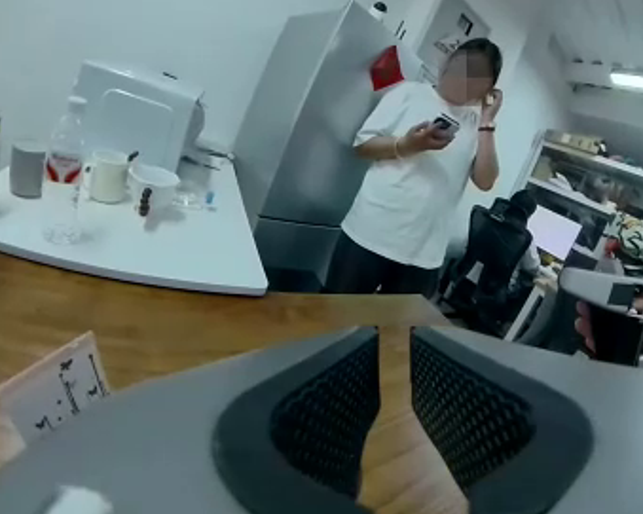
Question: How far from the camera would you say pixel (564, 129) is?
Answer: 242.3cm

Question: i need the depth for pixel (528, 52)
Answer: 168.8cm

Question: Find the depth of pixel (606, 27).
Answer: 118.0cm

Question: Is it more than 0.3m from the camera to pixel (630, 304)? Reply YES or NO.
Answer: NO

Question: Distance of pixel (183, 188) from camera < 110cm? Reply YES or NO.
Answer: YES

